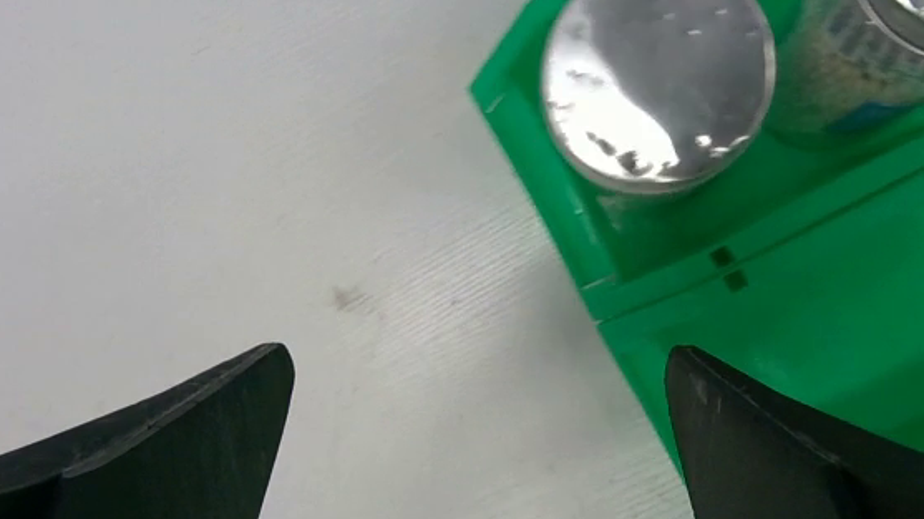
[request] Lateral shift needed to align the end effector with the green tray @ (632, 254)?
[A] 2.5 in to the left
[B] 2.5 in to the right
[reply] B
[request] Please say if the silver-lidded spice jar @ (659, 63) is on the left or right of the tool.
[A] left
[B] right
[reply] B
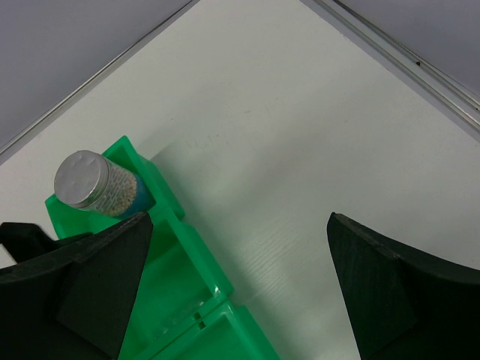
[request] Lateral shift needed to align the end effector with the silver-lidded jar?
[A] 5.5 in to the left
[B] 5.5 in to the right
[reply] A
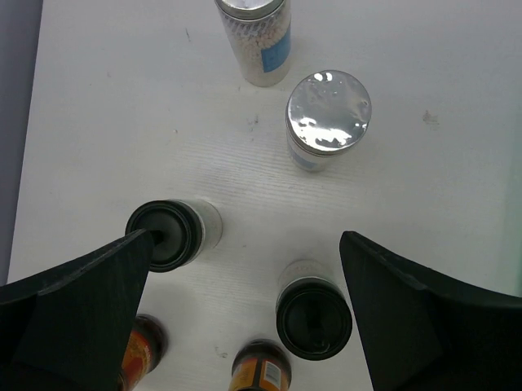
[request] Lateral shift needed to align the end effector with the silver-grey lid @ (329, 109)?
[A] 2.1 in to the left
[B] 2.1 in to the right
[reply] B
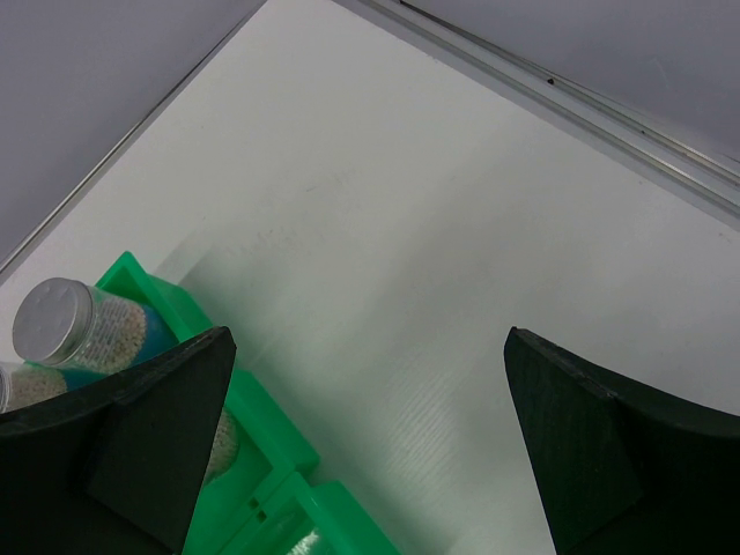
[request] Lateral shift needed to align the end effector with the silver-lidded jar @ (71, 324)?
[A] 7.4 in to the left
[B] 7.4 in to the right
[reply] A
